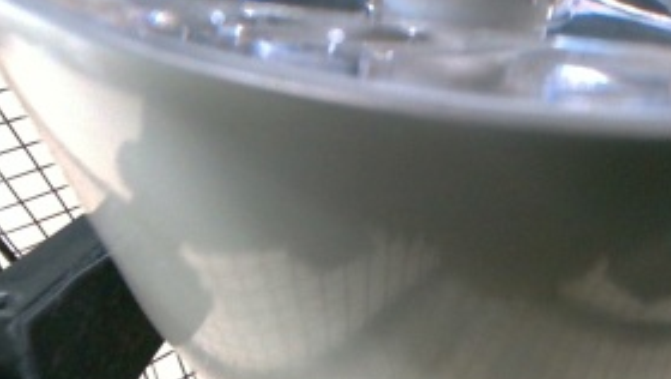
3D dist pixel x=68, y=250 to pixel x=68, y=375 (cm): 1.6
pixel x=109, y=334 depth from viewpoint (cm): 7.2
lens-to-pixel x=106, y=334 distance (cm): 7.2
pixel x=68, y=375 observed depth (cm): 6.6
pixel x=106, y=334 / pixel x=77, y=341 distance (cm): 0.5
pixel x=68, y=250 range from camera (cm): 7.2
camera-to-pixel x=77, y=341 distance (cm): 6.7
